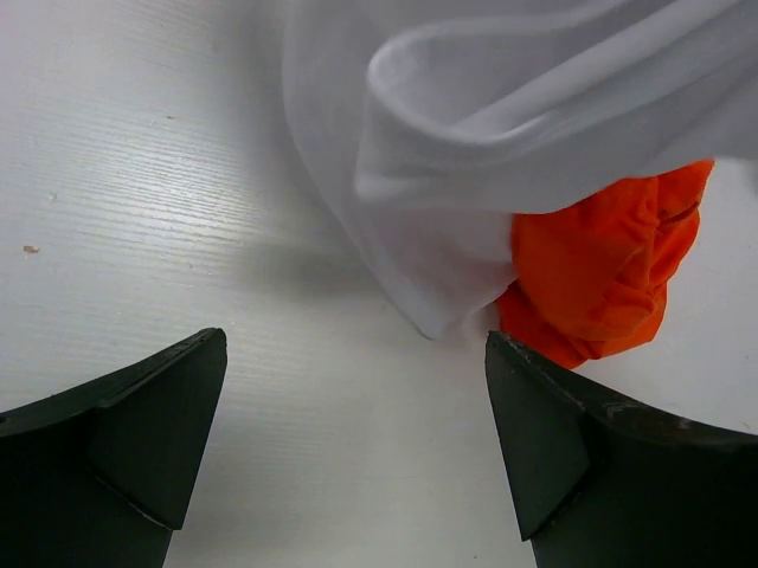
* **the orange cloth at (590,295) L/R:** right
